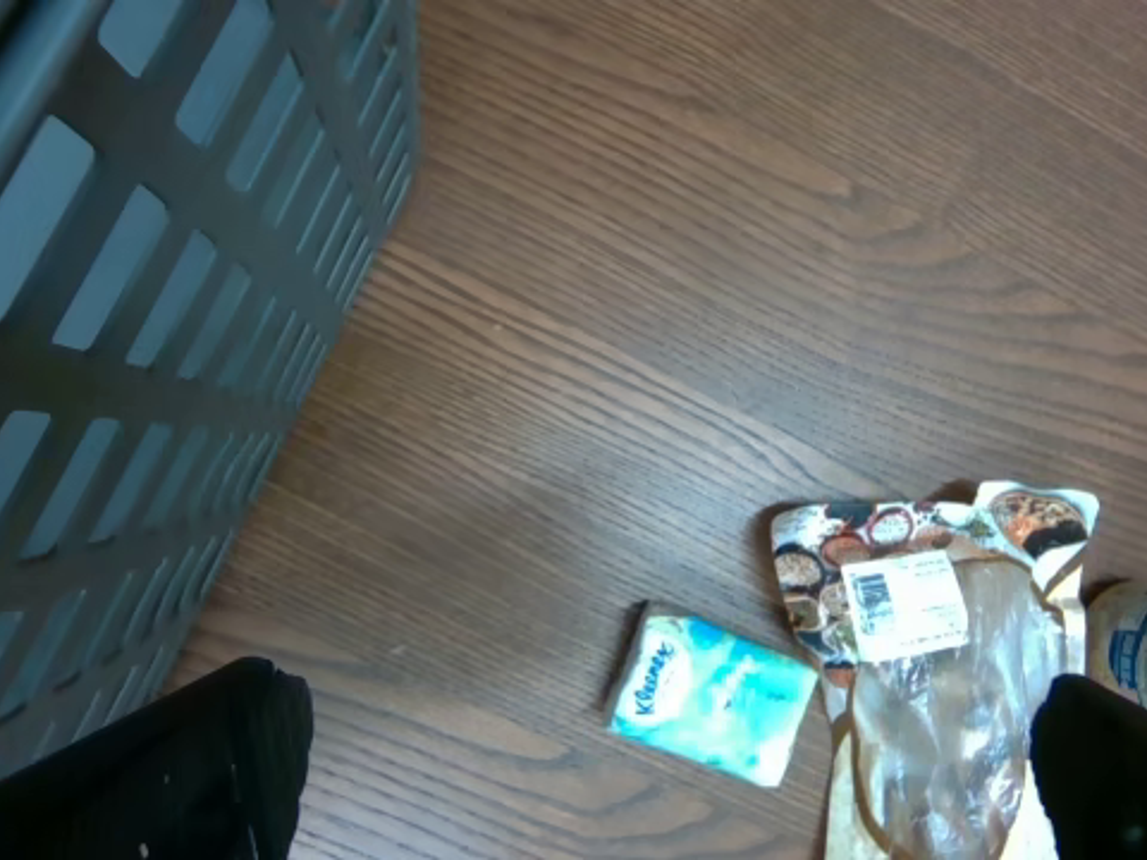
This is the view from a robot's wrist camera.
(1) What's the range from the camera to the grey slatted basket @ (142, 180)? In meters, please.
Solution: 0.119 meters.
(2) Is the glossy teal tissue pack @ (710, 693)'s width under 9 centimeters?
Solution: Yes
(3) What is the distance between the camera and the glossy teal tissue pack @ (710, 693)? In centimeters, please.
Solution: 30.9 centimeters, roughly.
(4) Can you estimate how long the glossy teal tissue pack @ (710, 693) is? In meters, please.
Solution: Roughly 0.076 meters.
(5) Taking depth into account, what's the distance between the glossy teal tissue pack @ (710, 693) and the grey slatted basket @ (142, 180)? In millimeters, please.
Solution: Just about 258 millimeters.
